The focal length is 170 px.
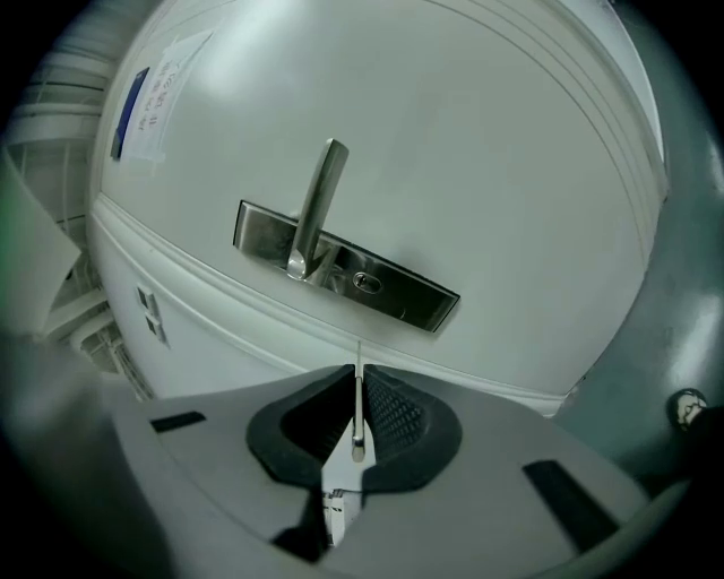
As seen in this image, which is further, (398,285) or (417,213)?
(398,285)

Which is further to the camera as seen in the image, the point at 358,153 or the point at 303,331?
the point at 303,331

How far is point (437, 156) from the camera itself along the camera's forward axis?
0.16 meters

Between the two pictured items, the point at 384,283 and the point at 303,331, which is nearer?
the point at 384,283

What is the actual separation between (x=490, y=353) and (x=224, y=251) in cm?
49.2

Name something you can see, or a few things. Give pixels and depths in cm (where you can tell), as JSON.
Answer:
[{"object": "keyhole", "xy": [368, 281], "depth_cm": 21.7}, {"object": "thin metal key", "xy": [358, 399]}]

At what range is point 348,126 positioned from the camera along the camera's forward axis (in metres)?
0.16

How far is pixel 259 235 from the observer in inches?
8.14

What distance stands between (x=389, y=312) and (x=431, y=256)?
0.09m

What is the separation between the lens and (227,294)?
250 mm

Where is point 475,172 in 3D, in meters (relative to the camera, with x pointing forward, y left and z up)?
(0.165, -0.140, 0.133)

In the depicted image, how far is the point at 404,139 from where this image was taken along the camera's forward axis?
0.529 feet

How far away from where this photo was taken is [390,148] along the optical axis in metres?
0.17

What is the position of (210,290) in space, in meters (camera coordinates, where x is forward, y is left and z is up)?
(0.247, 0.267, -0.015)

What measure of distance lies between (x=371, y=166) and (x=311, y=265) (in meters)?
0.14

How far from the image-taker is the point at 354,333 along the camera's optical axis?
26.3 centimetres

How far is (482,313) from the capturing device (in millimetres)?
231

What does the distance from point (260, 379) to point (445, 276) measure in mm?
441
